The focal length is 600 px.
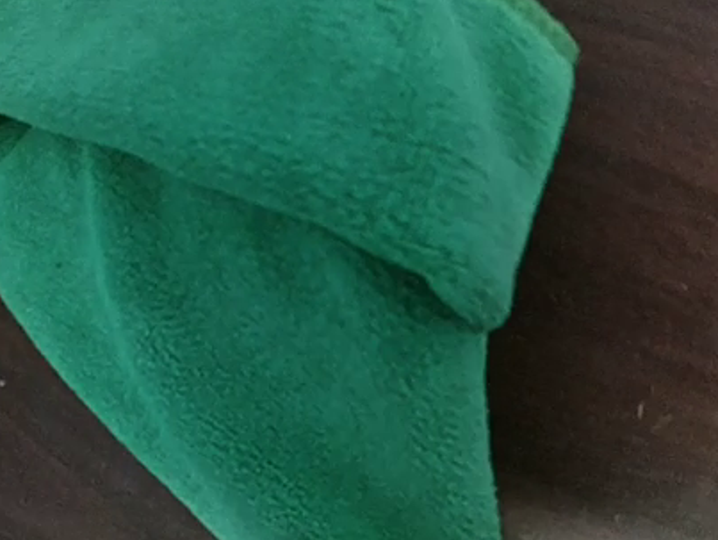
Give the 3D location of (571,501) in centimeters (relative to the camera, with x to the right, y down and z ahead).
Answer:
(4.7, 5.2, 12.0)

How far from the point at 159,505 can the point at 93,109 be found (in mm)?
97

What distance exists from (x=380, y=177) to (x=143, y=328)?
0.058m

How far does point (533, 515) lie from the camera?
0.400ft

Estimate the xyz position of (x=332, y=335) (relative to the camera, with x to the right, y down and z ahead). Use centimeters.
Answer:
(-0.4, 1.0, 9.5)

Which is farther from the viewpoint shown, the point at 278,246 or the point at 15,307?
the point at 15,307

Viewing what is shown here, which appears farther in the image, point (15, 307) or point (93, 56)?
point (15, 307)

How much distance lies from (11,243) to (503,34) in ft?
0.381

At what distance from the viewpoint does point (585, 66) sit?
0.125 meters

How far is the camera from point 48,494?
148mm

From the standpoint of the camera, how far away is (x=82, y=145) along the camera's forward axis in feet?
0.383

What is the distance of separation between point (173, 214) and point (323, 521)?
61 millimetres

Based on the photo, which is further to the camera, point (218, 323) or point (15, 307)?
point (15, 307)

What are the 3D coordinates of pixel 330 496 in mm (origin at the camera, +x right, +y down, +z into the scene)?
(-5, 39, 98)

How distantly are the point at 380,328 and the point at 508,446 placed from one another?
5.2 cm

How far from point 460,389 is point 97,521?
0.113 metres

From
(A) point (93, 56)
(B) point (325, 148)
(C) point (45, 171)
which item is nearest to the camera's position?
(B) point (325, 148)

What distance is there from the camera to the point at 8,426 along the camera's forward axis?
15.2 cm

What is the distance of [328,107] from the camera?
8.3cm

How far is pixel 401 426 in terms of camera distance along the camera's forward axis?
0.306 ft

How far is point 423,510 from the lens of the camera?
3.68 inches

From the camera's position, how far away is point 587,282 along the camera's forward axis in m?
0.122

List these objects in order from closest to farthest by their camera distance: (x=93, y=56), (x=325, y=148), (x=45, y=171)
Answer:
(x=325, y=148) → (x=93, y=56) → (x=45, y=171)
